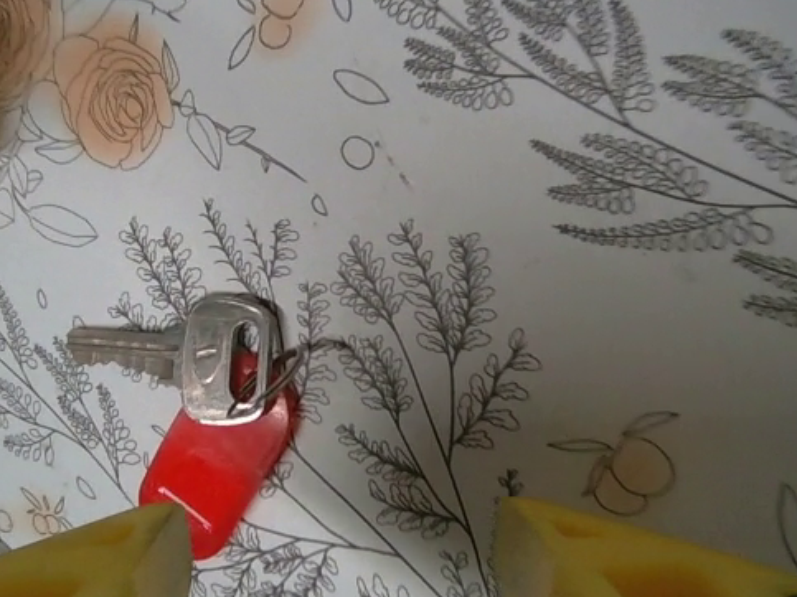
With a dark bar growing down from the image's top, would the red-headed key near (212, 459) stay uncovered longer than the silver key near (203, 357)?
yes
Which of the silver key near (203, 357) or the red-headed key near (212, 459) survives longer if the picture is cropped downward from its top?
the red-headed key
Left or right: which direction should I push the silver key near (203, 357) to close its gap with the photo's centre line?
right
